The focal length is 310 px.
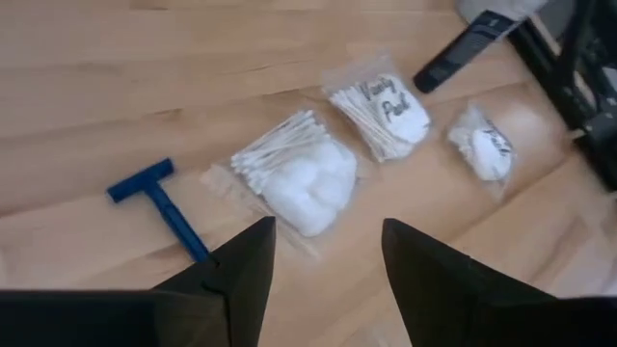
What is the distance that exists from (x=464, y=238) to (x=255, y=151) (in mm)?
219

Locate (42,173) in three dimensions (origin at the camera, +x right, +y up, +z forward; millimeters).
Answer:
(-149, 1, 176)

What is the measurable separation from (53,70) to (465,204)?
0.36 m

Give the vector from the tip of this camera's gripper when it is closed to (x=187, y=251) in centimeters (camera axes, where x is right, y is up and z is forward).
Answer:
(-8.1, -2.6, 7.6)

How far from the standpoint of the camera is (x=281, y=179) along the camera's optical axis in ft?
0.70

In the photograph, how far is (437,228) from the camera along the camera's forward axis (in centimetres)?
29.1

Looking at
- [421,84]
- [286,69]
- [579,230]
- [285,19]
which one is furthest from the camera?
[579,230]

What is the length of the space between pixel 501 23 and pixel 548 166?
0.24 meters

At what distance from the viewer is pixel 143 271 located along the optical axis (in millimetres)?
179

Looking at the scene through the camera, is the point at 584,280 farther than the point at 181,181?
Yes

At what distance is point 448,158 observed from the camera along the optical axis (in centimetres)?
33.8

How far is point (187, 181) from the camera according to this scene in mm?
209

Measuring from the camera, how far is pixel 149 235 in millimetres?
187

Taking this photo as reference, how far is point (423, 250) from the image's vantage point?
0.257ft

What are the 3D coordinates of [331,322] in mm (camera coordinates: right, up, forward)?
(17, -101, 214)

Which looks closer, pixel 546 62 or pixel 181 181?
pixel 181 181

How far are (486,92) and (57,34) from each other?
472 mm

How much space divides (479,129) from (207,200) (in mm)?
299

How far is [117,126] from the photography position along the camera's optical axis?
203mm

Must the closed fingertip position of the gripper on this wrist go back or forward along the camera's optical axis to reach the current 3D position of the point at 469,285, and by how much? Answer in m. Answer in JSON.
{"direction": "back", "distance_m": 0.047}

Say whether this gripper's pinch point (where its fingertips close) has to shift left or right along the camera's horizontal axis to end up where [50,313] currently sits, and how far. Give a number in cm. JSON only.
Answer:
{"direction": "left", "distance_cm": 3.8}

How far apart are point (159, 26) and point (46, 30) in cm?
7.2

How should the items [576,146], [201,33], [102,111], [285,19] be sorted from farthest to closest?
1. [576,146]
2. [285,19]
3. [201,33]
4. [102,111]

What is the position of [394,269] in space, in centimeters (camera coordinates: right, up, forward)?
(2.7, -2.8, 9.4)

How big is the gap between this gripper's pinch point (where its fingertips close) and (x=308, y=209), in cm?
10.4

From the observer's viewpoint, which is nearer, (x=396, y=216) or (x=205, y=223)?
(x=205, y=223)

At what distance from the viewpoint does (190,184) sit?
0.21 m
